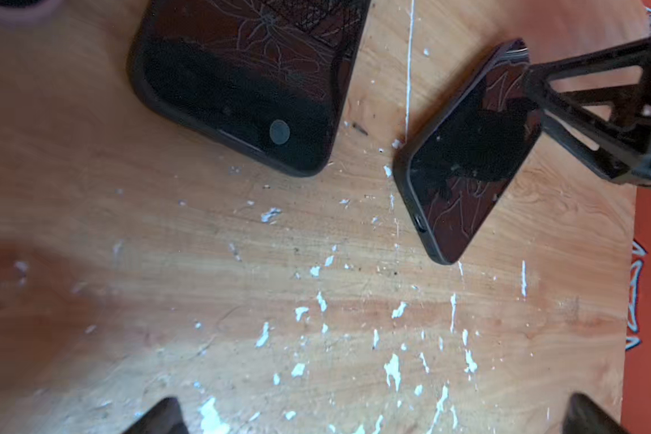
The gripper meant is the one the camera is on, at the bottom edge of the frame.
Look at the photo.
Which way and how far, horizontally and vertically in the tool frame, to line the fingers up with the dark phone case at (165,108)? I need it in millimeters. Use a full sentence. The sideways and vertical offset from the gripper's axis to the dark phone case at (165,108) is 59 mm to the left and 59 mm up.
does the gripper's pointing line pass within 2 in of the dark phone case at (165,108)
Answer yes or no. no
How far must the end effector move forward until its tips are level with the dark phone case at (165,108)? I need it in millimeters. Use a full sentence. The gripper's remaining advance to be level with the dark phone case at (165,108) is 52 mm.
